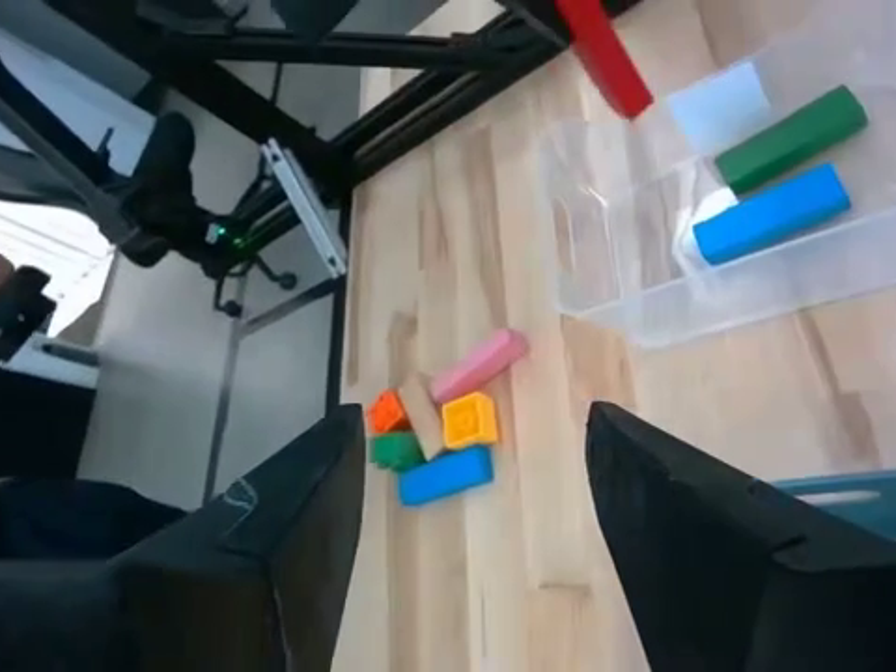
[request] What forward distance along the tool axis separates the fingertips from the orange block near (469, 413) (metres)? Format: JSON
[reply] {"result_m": 0.283}
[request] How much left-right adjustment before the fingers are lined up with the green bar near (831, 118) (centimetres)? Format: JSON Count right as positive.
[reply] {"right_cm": 20.8}
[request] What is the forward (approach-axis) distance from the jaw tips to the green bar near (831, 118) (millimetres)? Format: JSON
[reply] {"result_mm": 253}
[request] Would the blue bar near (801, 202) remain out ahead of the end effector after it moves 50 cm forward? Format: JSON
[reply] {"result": false}
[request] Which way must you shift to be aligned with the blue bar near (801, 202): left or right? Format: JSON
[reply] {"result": "right"}
